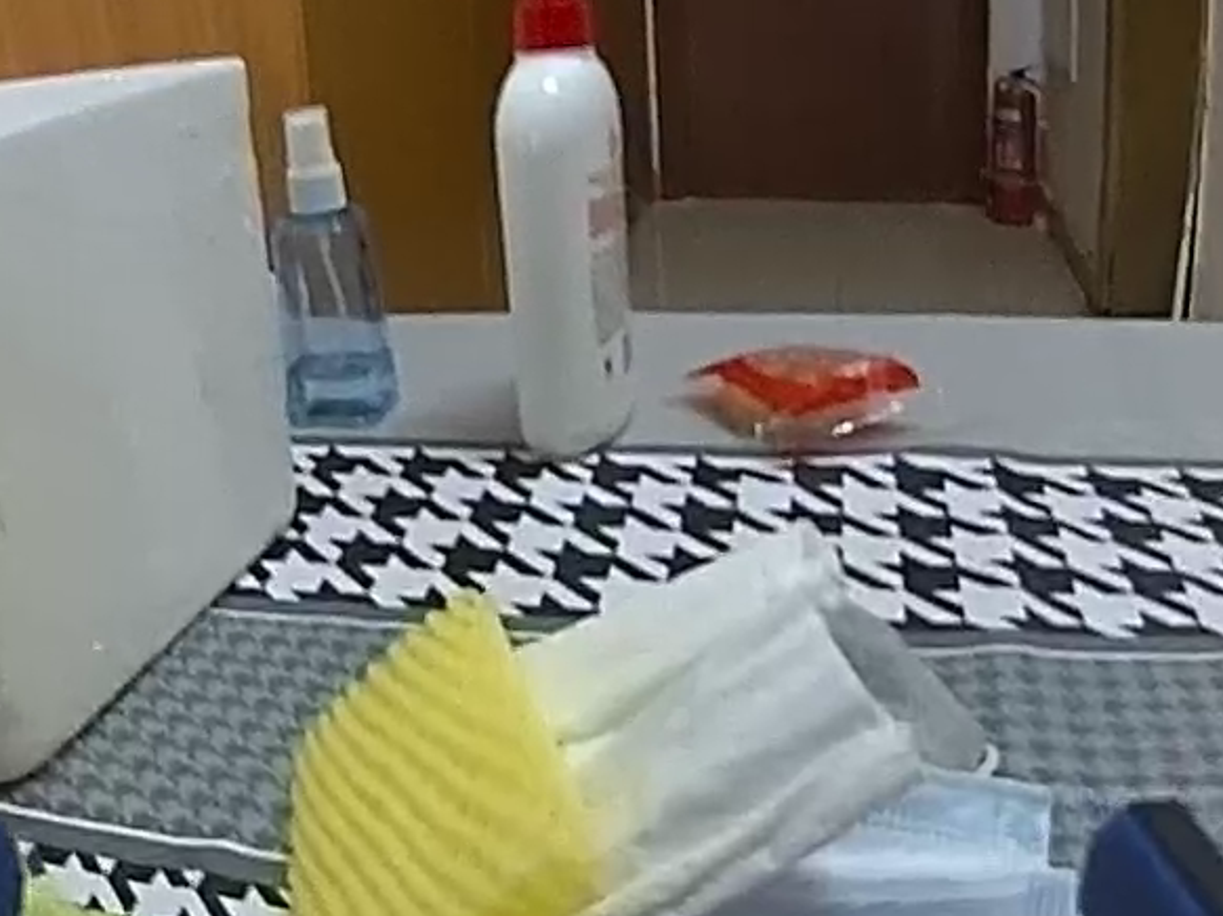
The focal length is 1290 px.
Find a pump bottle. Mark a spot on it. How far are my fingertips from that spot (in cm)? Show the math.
Where the fingertips would meet: at (559, 790), depth ≈ 12.9 cm
Pump bottle: at (564, 246), depth ≈ 45.0 cm
Ahead = object depth - fingertip depth = 45.0 - 12.9 = 32.1 cm
Right of the fingertips ≈ 0.4 cm
Down from the fingertips ≈ -10.3 cm
Total distance = √(ahead² + right² + down²) = √(32.1² + 0.4² + (-10.3)²) = 33.7 cm
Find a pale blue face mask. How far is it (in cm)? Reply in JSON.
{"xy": [938, 879], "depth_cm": 22.1}
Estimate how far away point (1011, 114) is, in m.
3.56
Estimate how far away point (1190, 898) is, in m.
0.09
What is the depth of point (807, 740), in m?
0.20
